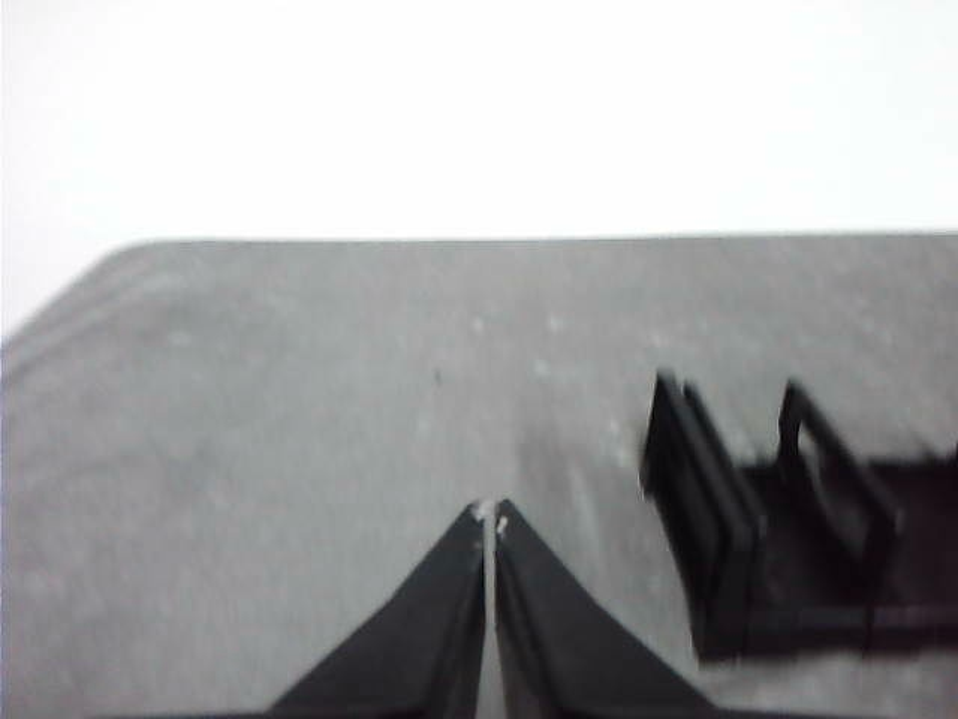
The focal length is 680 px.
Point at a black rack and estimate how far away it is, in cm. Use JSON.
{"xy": [779, 526], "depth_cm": 35.6}
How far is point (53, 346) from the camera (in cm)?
53.9
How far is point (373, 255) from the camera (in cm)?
69.7
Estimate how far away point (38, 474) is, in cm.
40.8
